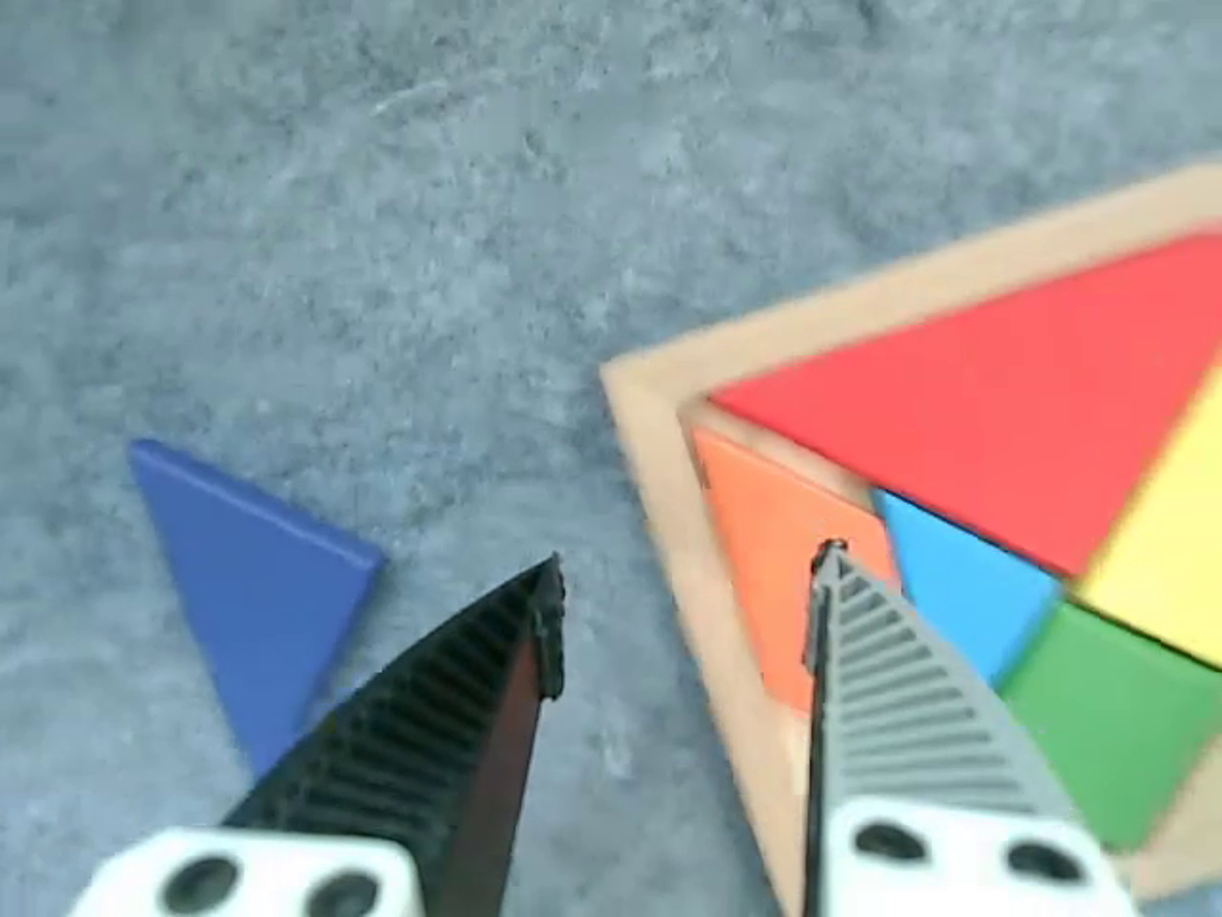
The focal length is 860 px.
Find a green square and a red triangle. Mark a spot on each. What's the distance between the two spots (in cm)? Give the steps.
Green square: at (1121, 711), depth ≈ 14.0 cm
Red triangle: at (1016, 415), depth ≈ 13.5 cm
Offset across the image ≈ 5.2 cm
Depth offset = 14.0 − 13.5 = 0.5 cm
Distance = √(offset across the image² + depth offset²) = √(5.2² + 0.5²) = 5.2 cm
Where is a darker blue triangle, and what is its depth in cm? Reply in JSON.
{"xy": [273, 583], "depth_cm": 14.4}
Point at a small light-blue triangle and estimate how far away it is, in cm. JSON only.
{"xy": [982, 597], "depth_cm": 13.9}
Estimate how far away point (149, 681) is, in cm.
15.6
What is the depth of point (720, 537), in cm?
14.1
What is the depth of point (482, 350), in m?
0.146
